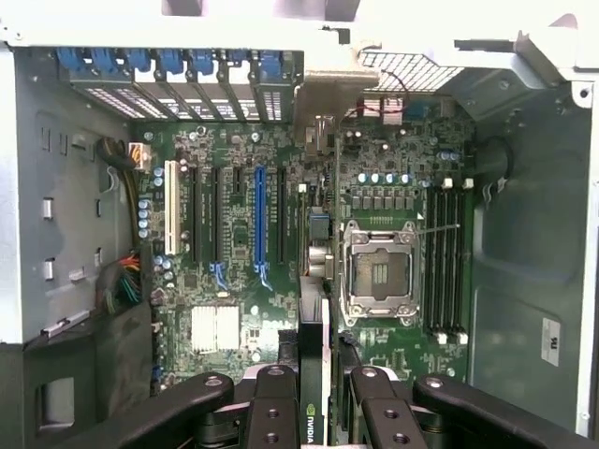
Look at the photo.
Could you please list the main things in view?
Computer case, motherboard, CPU socket, memory slots, expansion slots, NVIDIA card, cables, black gripper
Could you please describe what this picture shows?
A black gripper holds an NVIDIA-branded card above a green motherboard inside an open computer case.
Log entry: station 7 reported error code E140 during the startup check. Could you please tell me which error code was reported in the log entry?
The reported error code was E140.
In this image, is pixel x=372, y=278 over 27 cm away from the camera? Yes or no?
Yes.
